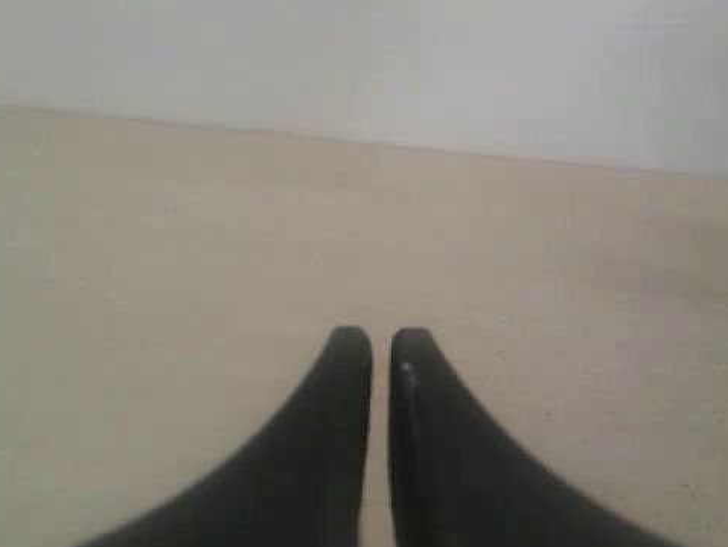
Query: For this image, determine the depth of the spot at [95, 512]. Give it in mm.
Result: 323 millimetres.
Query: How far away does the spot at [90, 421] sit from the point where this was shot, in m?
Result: 0.364 metres.
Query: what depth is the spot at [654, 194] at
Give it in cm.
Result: 57.0 centimetres.
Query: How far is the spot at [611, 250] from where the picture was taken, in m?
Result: 0.500 metres.
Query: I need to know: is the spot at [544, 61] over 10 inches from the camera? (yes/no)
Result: Yes.
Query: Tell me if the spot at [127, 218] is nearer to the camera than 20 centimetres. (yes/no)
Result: No.
